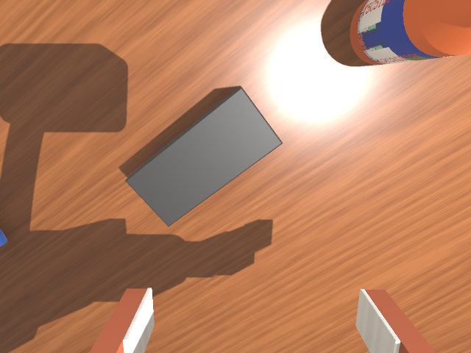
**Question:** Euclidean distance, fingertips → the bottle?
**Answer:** approx. 0.153 m

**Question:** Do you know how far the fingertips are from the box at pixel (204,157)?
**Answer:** approx. 0.091 m

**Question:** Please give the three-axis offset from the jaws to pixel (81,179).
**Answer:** left 0.139 m, up 0.031 m, forward 0.120 m

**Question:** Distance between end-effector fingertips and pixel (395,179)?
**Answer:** approx. 0.175 m

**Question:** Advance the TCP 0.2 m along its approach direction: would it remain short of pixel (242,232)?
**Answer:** no

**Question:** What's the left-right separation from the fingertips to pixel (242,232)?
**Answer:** left 0.003 m

